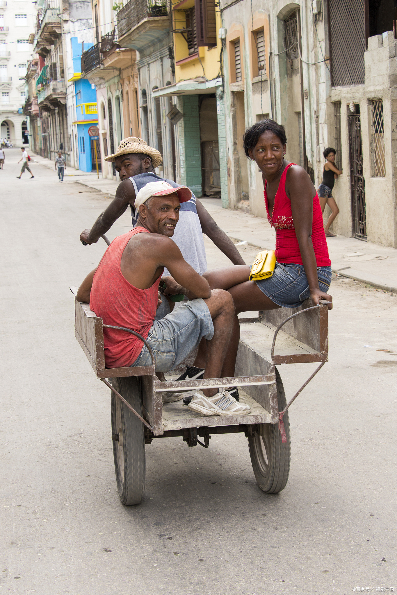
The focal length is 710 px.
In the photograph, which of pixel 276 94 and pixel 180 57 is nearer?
pixel 276 94

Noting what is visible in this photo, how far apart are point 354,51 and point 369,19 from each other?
26.9 inches

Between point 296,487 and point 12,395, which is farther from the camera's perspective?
point 12,395

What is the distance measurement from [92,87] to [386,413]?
143 feet

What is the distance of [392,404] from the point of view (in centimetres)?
522

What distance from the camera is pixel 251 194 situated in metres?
18.3

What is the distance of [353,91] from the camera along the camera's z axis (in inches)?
486

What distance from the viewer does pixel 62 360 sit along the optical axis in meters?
6.69

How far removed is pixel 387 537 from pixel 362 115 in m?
9.96

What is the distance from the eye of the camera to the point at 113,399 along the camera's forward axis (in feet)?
12.8

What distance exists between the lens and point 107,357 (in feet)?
11.8

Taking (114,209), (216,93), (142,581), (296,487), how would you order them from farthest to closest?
(216,93) → (114,209) → (296,487) → (142,581)

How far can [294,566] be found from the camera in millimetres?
3143

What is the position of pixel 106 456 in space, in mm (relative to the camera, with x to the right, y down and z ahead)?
(-584, 1013, 4543)

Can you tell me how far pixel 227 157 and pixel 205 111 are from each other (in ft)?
14.4

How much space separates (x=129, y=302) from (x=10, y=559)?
1.34 m

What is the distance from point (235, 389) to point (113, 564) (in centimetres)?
112

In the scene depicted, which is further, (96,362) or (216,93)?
(216,93)

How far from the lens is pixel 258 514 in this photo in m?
3.67

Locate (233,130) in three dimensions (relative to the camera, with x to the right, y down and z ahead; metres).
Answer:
(0.94, -4.54, 19.28)

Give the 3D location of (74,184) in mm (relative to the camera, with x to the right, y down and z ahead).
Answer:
(-5922, -5386, 34062)

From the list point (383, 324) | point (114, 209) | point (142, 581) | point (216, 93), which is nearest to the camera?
point (142, 581)

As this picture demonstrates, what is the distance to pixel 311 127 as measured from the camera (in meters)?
14.1
